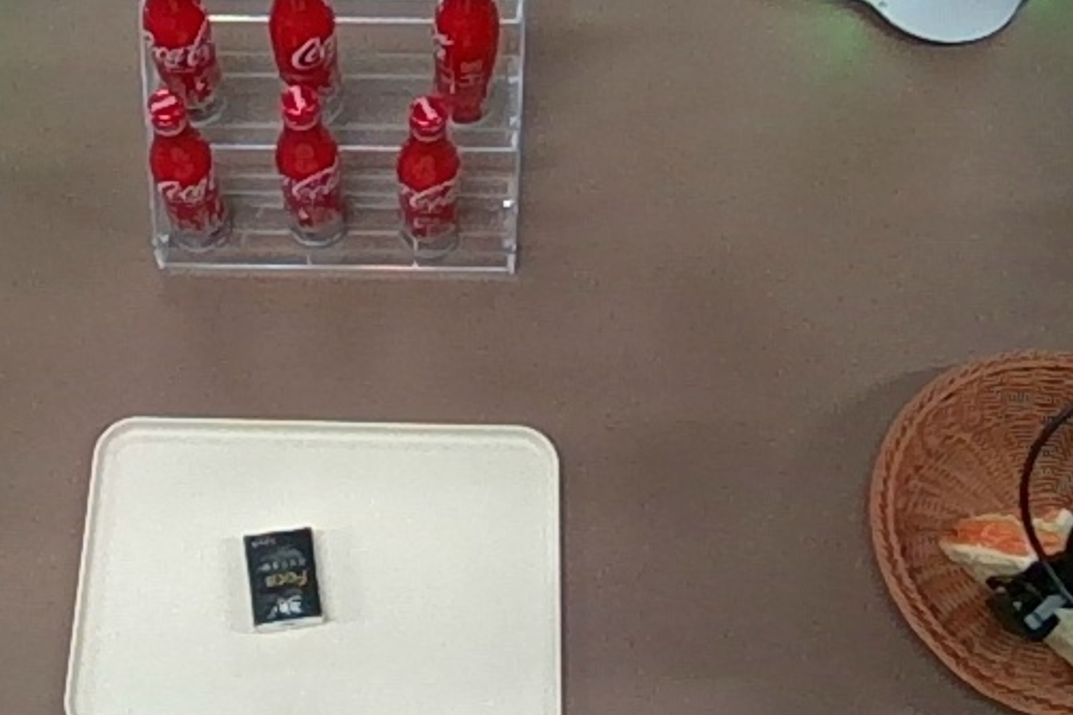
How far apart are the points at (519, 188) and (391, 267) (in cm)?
13.3
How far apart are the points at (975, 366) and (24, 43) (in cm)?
86.8
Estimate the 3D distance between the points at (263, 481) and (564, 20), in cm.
50.8
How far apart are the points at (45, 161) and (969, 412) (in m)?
0.802
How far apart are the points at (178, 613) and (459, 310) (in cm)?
34.1
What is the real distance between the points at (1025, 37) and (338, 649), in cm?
81.0
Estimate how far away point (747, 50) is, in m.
1.257
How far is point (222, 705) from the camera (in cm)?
105.6
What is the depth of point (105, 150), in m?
1.252
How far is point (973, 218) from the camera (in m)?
1.185
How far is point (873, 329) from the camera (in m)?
1.151
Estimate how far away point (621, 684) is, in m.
1.051
